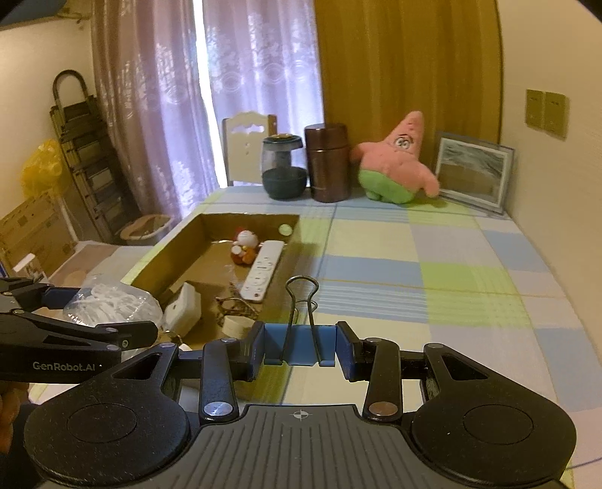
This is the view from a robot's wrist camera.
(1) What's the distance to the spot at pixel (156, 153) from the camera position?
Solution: Around 172.5 cm.
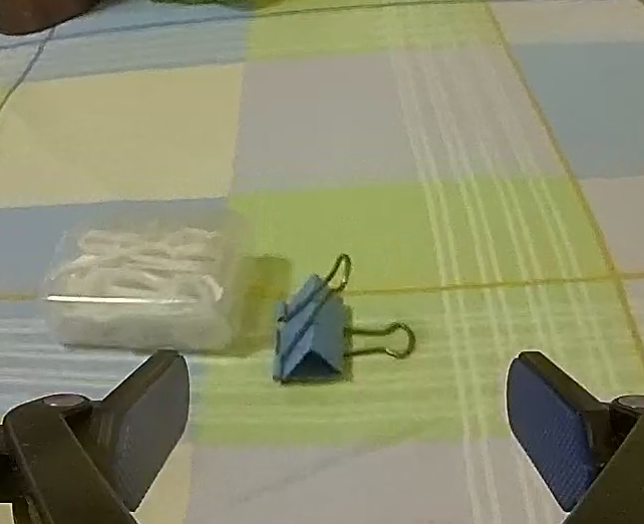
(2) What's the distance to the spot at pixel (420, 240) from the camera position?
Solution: Around 33.8 cm.
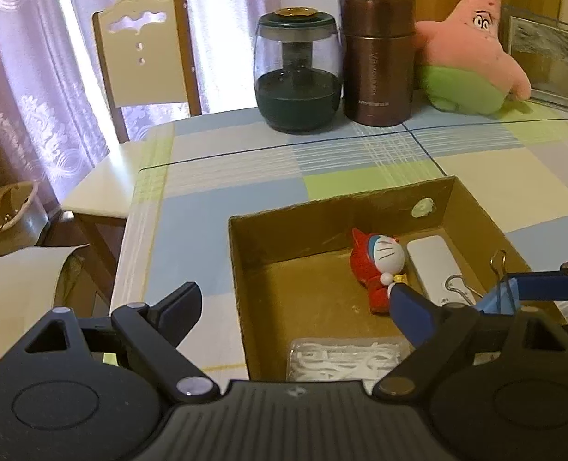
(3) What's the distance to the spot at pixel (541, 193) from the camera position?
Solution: Around 34.6 cm.
